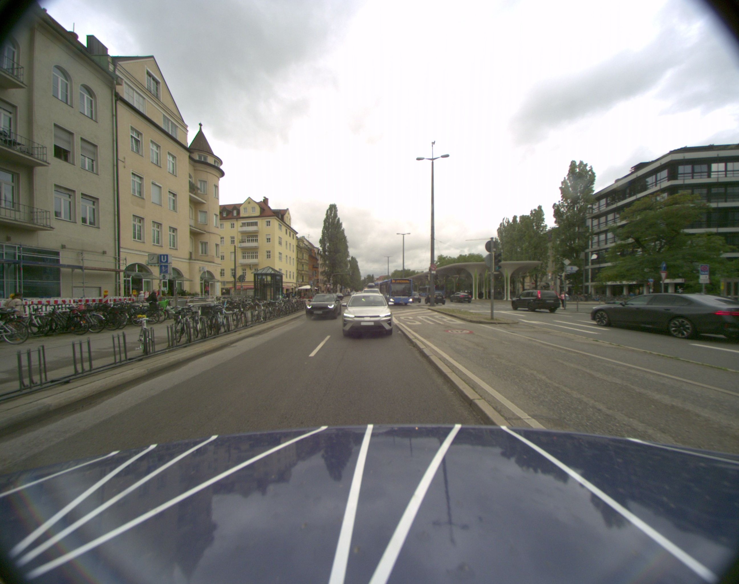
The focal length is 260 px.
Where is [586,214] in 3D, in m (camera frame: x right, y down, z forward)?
(42.96, -16.06, 51.85)

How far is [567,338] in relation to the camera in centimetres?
802

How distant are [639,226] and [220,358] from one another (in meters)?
28.6

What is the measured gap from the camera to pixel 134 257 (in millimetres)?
22332

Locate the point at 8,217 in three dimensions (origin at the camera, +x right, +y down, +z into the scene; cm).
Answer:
(-2065, -444, 1480)

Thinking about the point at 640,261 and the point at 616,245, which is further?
the point at 616,245

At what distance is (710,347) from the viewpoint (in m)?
7.28

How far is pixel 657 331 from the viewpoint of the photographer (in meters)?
10.1

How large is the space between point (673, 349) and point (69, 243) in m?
30.8

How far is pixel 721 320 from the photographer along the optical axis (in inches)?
295

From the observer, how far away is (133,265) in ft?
79.2

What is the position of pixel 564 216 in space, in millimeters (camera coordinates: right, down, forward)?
(39452, -15892, 52789)

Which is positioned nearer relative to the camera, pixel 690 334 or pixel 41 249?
pixel 690 334

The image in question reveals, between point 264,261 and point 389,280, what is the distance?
37.7 meters

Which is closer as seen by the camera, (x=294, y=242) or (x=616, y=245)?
(x=616, y=245)

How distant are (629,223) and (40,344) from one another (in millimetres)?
33874

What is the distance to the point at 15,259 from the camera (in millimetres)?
14850

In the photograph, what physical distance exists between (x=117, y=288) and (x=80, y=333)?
13.7m

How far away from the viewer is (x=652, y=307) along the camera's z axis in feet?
30.9

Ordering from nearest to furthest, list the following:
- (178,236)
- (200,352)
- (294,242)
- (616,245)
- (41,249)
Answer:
(200,352)
(41,249)
(616,245)
(178,236)
(294,242)

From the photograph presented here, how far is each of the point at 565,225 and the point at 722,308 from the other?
54.9 meters

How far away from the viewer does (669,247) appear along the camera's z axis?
75.5 ft

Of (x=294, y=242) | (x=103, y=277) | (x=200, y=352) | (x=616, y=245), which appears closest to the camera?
(x=200, y=352)
